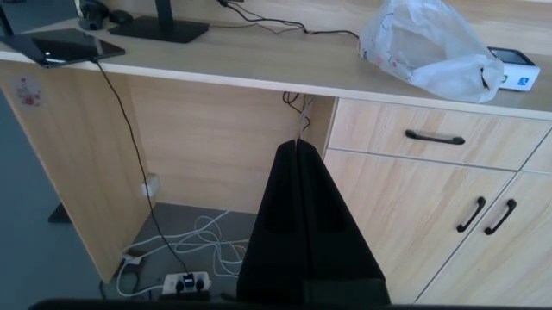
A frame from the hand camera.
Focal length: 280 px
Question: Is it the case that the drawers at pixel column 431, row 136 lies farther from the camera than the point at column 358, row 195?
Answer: No

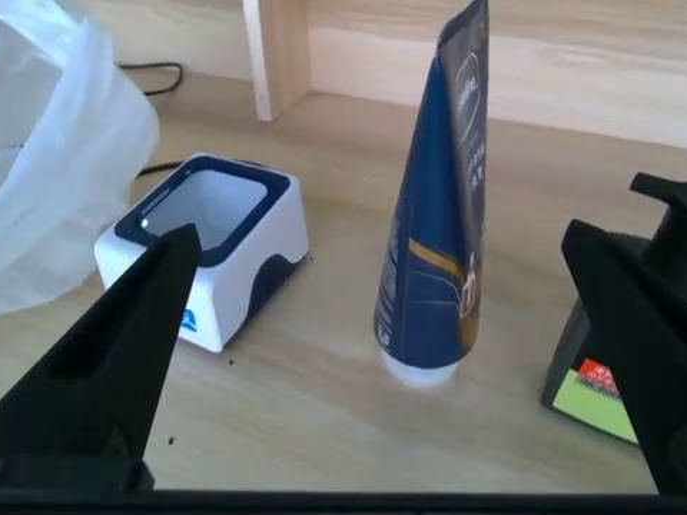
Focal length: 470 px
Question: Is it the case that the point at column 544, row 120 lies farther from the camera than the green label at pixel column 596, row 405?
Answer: Yes

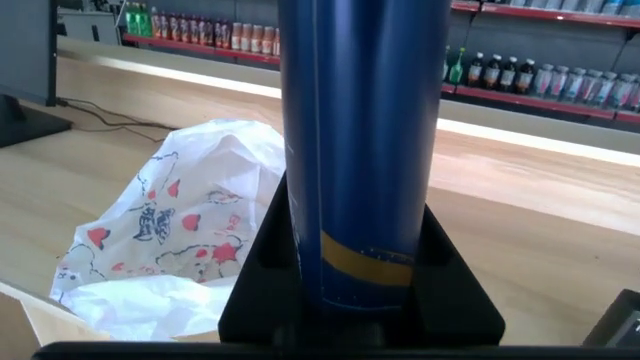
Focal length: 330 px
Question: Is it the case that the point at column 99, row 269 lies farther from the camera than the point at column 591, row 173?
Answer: No

